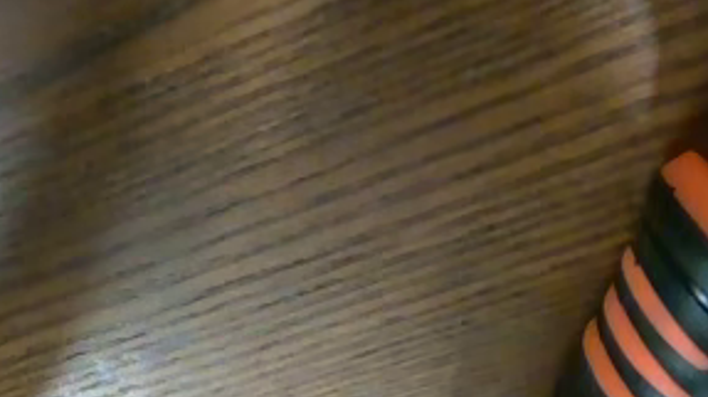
Query: What's the camera's distance to pixel (228, 341)? In inches, please. Roughly is fine. Number only.
Result: 4
Query: Along the viewing direction, how far away is pixel (48, 33)? In inches, please. Roughly is fine. Number only.
Result: 3
Query: From where this photo was taken, how far away is pixel (556, 25)? In inches, please. Roughly is fine. Number only.
Result: 3
Query: distance from camera to pixel (349, 255)? In inches, please. Roughly is fine. Number only.
Result: 3
Query: Less than 2.6 inches between the lens and pixel (363, 292)?
Result: no
Query: Could you estimate how far pixel (80, 163) is from the camera? In inches, please. Roughly is fine. Number only.
Result: 3
Query: How far off is pixel (363, 260) from whoever took this picture? In inches, please. Roughly is fine. Number only.
Result: 3
